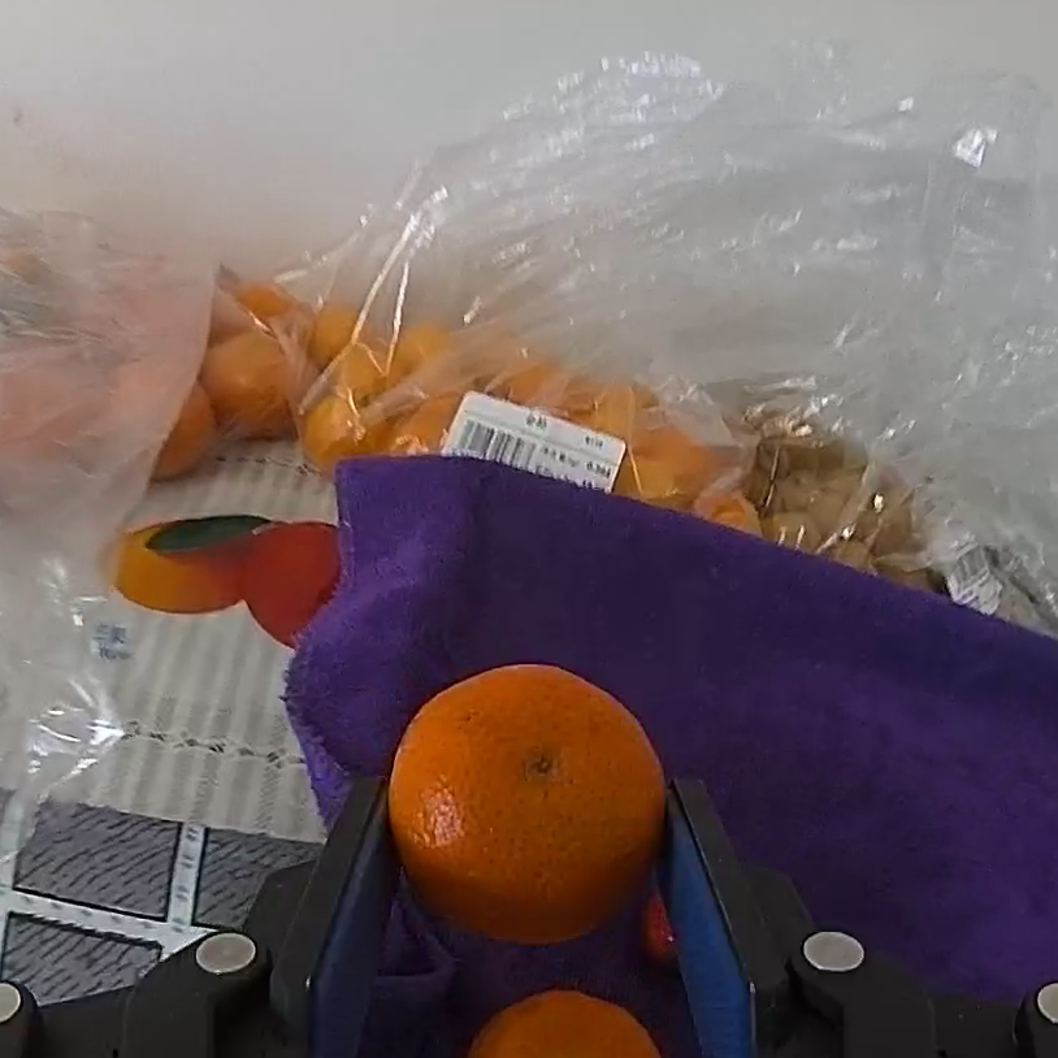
Carrying the towel at pixel (962, 788) to the barcode sticker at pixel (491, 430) means a horizontal move to the left in the frame.
Vertical direction in the photo, the large orange at pixel (528, 783) to the barcode sticker: up.
The large orange at pixel (528, 783), compared to the towel at pixel (962, 788), appears on the left side in the image.
depth from camera, the large orange at pixel (528, 783) vs the barcode sticker: closer
In image terms, the vertical direction the barcode sticker must move to reach the towel at pixel (962, 788) is down.
Distance to the camera of the towel at pixel (962, 788), compared with the large orange at pixel (528, 783): farther.
